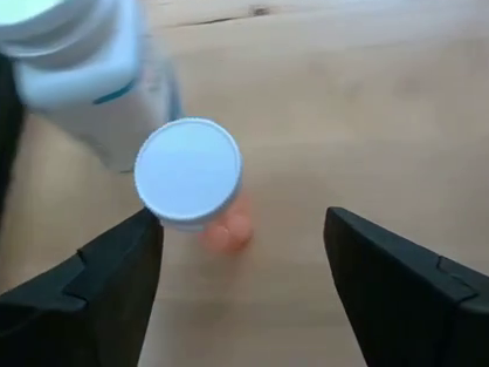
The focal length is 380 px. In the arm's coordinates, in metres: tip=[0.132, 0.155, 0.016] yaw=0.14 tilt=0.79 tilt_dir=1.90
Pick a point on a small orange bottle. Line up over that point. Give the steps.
Small orange bottle: at (191, 178)
Going straight down, the gripper lands at: (251, 225)
Error right in the image ≈ -0.011 m
Error up in the image ≈ 0.005 m
Image right, in the arm's axes = (cos(yaw), sin(yaw)) = (cos(0.14), sin(0.14)) = (0.990, 0.140)
Image up, in the arm's axes = (-sin(yaw), cos(yaw)) = (-0.140, 0.990)
Move = error right · image right + error up · image up = -0.011 · (0.990, 0.140) + 0.005 · (-0.140, 0.990) = (-0.012, 0.003) m
Target = tip + move = (0.132, 0.155) + (-0.012, 0.003) = (0.120, 0.158) m
Distance to move = √((-0.012)² + 0.003²) = 0.012 m
Already lined up (within 0.02 m)? 0.012 < 0.02, so yes
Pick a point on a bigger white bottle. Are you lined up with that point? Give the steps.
Bigger white bottle: at (68, 39)
Going straight down, the gripper lands at: (251, 225)
Error right in the image ≈ -0.043 m
Error up in the image ≈ 0.041 m
Image right, in the arm's axes = (cos(yaw), sin(yaw)) = (cos(0.14), sin(0.14)) = (0.990, 0.140)
Image up, in the arm's axes = (-sin(yaw), cos(yaw)) = (-0.140, 0.990)
Move = error right · image right + error up · image up = -0.043 · (0.990, 0.140) + 0.041 · (-0.140, 0.990) = (-0.048, 0.035) m
Target = tip + move = (0.132, 0.155) + (-0.048, 0.035) = (0.084, 0.190) m
Distance to move = √((-0.048)² + 0.035²) = 0.059 m
Lined up (within 0.02 m)? 0.059 ≥ 0.02, so no
